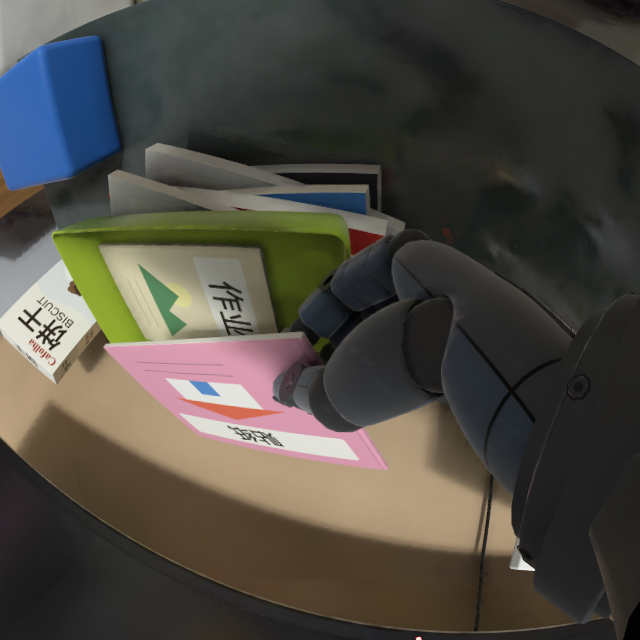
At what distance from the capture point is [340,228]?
0.185m

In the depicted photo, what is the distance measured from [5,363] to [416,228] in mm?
865

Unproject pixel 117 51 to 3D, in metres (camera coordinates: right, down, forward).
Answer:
(-0.240, -0.318, 0.249)

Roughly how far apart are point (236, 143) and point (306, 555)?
1.677 feet

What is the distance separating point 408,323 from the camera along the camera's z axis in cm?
7.5

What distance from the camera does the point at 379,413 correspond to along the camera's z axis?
0.276ft

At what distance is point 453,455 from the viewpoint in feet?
1.577

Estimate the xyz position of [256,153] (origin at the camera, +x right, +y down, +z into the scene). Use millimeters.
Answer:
(-68, -177, 319)

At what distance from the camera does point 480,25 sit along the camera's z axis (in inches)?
6.91

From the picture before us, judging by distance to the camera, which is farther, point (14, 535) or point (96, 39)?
point (96, 39)

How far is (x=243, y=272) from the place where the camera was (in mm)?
273

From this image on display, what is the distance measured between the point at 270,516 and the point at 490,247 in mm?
439

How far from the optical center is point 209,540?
36.7 centimetres

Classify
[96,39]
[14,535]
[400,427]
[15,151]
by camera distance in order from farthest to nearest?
[400,427], [15,151], [96,39], [14,535]

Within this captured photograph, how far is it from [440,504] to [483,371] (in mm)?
479

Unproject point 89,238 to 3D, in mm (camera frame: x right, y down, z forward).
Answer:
(-249, -88, 292)

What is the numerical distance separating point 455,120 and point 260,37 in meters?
0.198

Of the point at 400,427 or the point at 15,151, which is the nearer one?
the point at 15,151

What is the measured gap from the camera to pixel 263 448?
249mm

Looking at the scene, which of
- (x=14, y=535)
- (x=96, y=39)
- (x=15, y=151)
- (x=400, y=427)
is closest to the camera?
(x=14, y=535)

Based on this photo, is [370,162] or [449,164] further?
[370,162]

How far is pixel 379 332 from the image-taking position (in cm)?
7.8

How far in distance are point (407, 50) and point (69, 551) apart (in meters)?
0.575
